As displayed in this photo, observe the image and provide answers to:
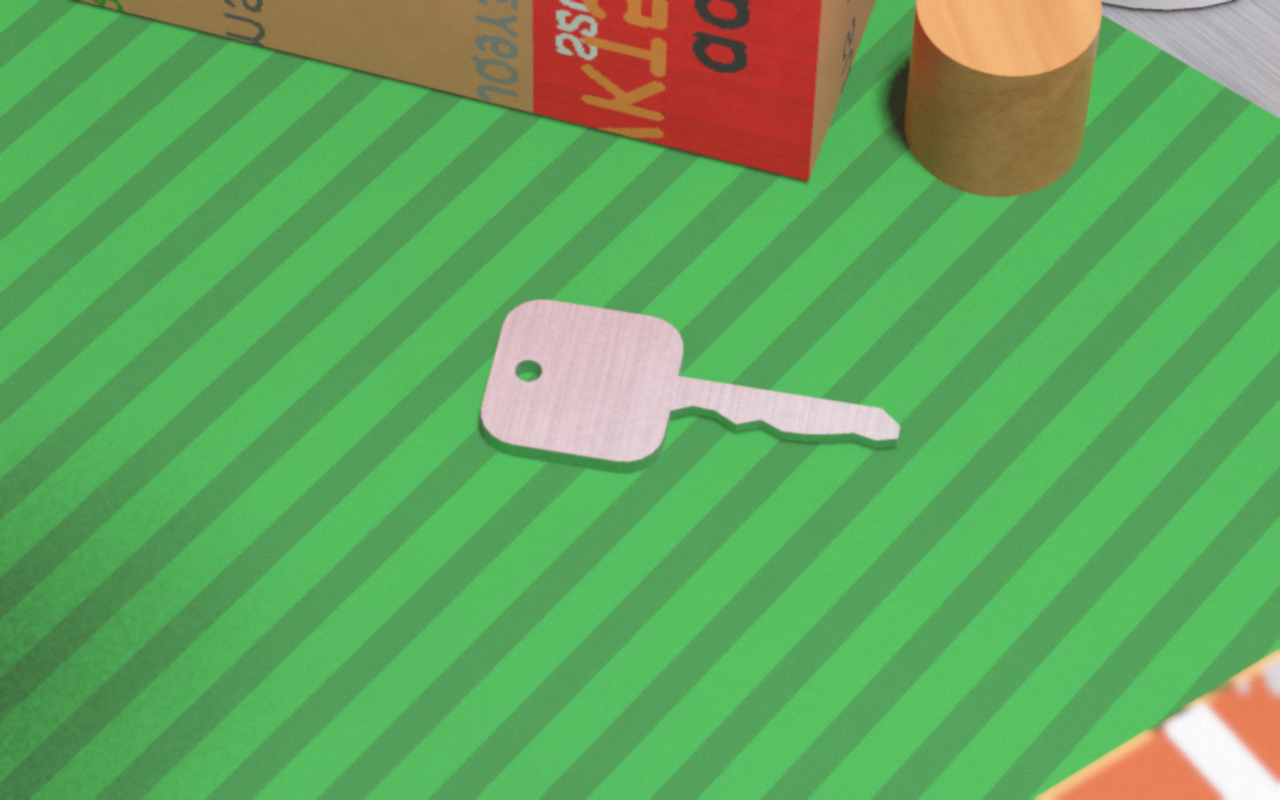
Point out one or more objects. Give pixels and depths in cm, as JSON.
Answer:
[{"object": "key", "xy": [631, 393], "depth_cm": 65.6}]

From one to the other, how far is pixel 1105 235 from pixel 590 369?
0.08m

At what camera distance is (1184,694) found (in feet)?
2.07

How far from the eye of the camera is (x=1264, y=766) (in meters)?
0.27

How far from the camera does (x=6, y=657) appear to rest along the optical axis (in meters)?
0.63

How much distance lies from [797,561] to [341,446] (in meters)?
0.07

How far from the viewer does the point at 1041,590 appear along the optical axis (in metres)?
0.64

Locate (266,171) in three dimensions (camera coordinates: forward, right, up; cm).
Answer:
(68.4, -5.6, 3.4)

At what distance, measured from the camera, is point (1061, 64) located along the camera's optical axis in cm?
66.3

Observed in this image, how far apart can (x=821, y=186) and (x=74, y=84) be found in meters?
0.12

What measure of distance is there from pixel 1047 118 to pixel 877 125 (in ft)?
0.10

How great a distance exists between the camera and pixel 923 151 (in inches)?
26.93

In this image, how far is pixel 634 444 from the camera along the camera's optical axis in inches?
25.63

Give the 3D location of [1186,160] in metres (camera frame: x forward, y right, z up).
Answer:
(0.688, 0.083, 0.036)

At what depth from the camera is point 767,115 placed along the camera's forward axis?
2.214 ft
